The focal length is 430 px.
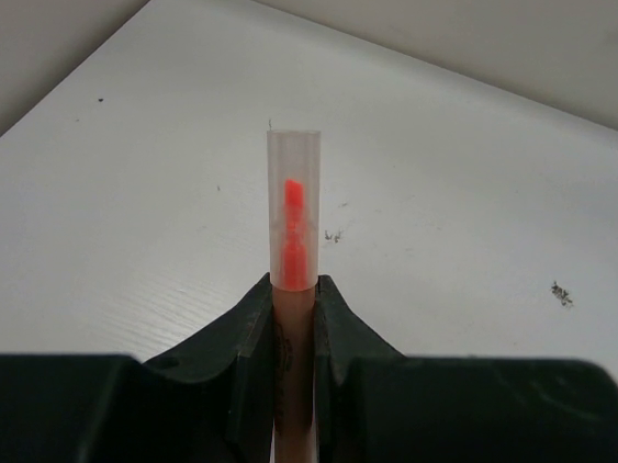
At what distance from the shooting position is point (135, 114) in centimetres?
38.4

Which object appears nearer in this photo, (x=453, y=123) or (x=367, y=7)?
(x=453, y=123)

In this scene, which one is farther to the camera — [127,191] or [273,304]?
[127,191]

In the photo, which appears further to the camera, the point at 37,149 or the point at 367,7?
the point at 367,7

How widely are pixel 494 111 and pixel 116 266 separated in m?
0.42

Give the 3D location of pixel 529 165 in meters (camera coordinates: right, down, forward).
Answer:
(0.226, -0.068, 0.435)

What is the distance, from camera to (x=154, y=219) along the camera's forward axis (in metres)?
0.33

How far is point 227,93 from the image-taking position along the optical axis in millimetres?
420

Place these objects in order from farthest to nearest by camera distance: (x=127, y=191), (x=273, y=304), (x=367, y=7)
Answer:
(x=367, y=7) > (x=127, y=191) > (x=273, y=304)

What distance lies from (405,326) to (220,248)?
0.15 m

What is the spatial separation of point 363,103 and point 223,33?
0.582 ft

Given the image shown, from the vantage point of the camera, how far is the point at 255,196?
1.164 feet

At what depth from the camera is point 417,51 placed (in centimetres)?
51.0

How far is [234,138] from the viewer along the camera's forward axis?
1.272 feet

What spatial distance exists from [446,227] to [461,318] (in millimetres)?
84

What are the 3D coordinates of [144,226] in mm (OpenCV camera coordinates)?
(-124, -4, 322)

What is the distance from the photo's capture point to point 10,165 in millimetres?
333

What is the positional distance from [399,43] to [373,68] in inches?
2.35

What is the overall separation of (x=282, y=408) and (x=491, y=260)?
294 mm

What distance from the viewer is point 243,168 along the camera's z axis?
369mm

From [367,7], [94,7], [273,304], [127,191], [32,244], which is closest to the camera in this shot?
[273,304]

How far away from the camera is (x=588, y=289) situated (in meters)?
0.36

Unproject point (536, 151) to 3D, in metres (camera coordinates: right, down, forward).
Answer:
(0.241, -0.084, 0.450)
